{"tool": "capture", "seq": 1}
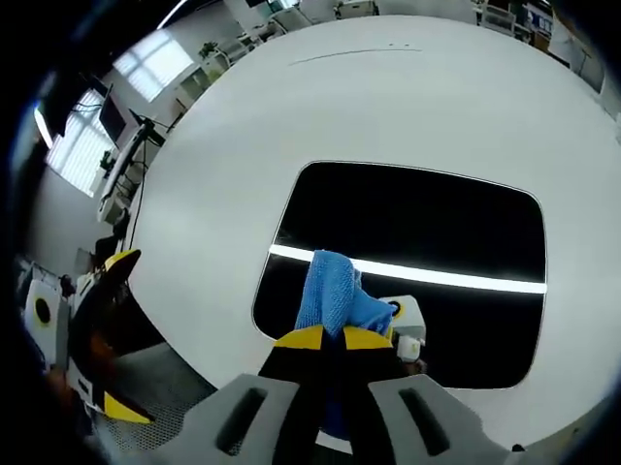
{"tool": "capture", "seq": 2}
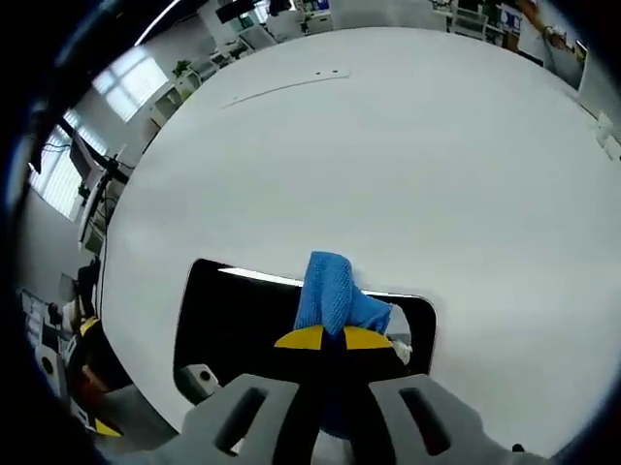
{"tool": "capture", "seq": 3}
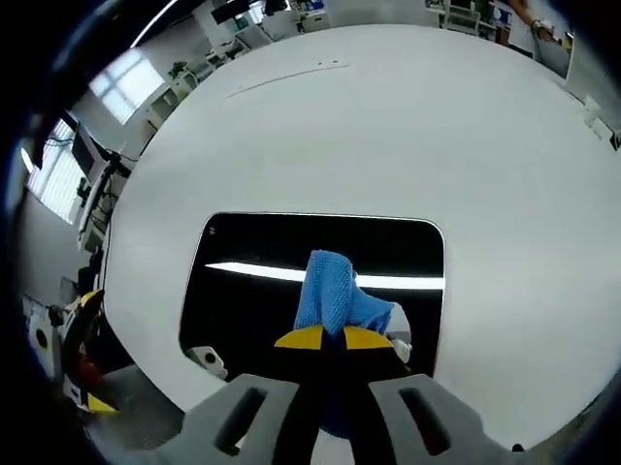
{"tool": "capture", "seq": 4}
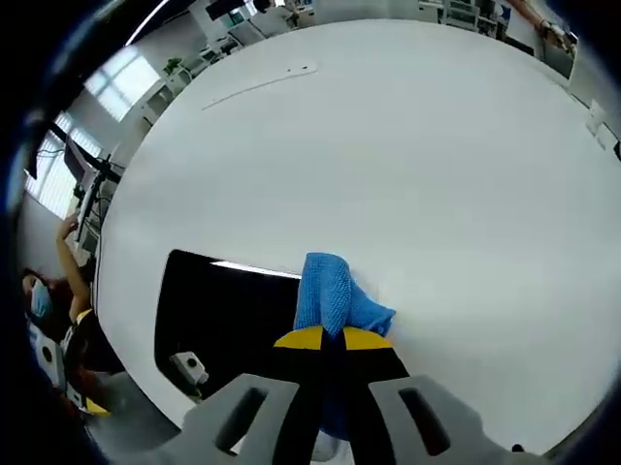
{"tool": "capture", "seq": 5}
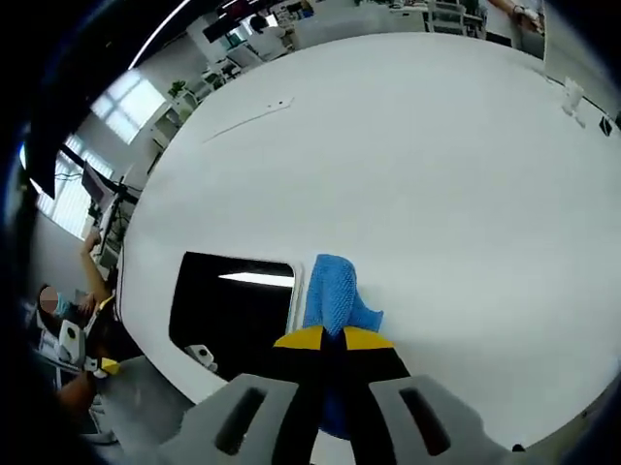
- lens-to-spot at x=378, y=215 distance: 0.197 m.
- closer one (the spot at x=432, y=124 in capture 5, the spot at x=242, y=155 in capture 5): The spot at x=432, y=124 in capture 5.
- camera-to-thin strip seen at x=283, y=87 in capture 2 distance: 0.321 m.
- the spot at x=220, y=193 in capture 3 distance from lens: 0.227 m.
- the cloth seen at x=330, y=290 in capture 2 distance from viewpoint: 0.112 m.
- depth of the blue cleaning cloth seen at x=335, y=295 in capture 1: 0.110 m.
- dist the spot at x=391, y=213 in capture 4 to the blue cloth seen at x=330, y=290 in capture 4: 0.080 m.
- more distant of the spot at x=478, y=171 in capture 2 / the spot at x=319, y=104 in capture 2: The spot at x=319, y=104 in capture 2.
